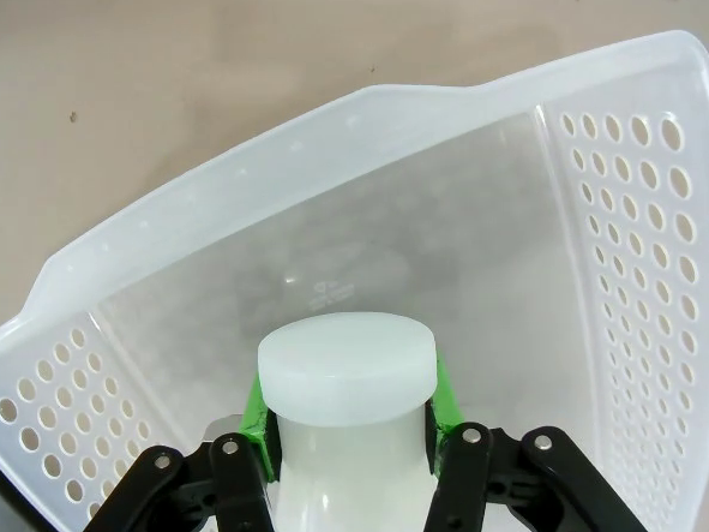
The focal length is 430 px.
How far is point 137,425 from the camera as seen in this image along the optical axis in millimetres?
155

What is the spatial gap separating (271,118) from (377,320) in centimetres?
7.5

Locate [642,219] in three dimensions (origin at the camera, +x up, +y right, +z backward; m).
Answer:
(0.015, 0.086, -0.110)

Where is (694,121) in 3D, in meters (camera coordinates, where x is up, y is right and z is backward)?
(0.034, 0.078, -0.074)

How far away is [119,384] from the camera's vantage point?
0.155 metres

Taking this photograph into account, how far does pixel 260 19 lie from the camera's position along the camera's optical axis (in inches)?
4.92

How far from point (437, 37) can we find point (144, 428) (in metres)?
0.186

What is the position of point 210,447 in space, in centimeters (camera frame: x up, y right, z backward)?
(-4.6, -3.7, -10.0)

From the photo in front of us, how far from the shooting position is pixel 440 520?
2.84 inches

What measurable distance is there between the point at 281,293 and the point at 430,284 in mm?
55

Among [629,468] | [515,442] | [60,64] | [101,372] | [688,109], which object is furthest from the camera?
[629,468]

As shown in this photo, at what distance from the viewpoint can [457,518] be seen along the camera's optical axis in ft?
0.238

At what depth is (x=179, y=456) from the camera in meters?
0.094

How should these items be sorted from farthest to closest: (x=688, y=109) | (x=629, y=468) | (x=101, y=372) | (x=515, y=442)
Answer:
1. (x=629, y=468)
2. (x=101, y=372)
3. (x=515, y=442)
4. (x=688, y=109)

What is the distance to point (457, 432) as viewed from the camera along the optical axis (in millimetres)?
102

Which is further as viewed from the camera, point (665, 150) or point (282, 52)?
point (282, 52)

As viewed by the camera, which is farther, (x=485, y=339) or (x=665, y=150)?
(x=485, y=339)

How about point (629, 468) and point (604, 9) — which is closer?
point (604, 9)

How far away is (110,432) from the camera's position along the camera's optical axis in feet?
0.458

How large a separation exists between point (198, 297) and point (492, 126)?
12.3 centimetres

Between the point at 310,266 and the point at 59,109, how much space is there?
0.114 m

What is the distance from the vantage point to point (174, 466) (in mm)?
90
